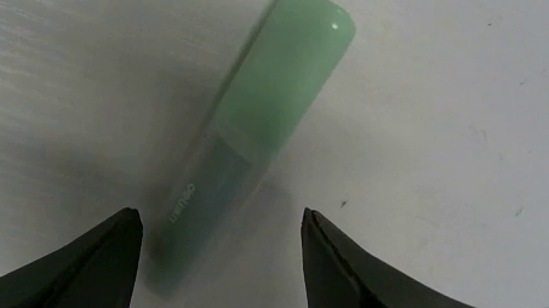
1. How far is the pale mint green marker from me, looking through this camera (centimetres)?
about 14.9 centimetres
2. how far left or right do the fingers have to go to be in line with the pale mint green marker
Report lengths in centimetres.
right: 1.2 centimetres
